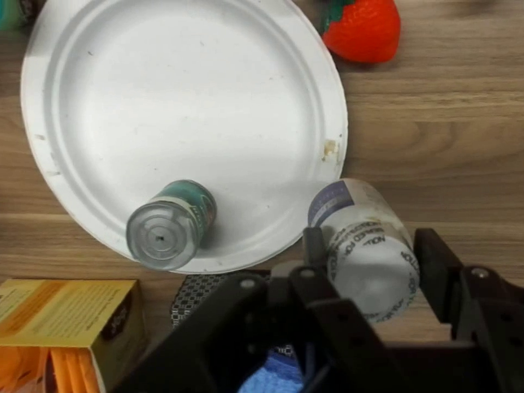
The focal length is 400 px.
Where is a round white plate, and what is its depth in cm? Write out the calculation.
Location: (183, 89)
Edge pixels: (28, 136), (346, 136)
Size in pixels = 346 − 28 = 318 px
True size ≈ 21.8 cm
Distance = focal length × true size ÷ size in pixels = 400 × 21.8 ÷ 318 = 27.4 cm
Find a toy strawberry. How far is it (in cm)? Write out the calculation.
Location: (362, 21)
Edge pixels: (323, 31), (400, 31)
Size in pixels = 400 − 323 = 77 px
True size ≈ 4.4 cm
Distance = focal length × true size ÷ size in pixels = 400 × 4.4 ÷ 77 = 22.9 cm
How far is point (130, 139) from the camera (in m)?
0.291
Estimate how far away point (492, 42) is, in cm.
26.3
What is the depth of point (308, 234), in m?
0.158
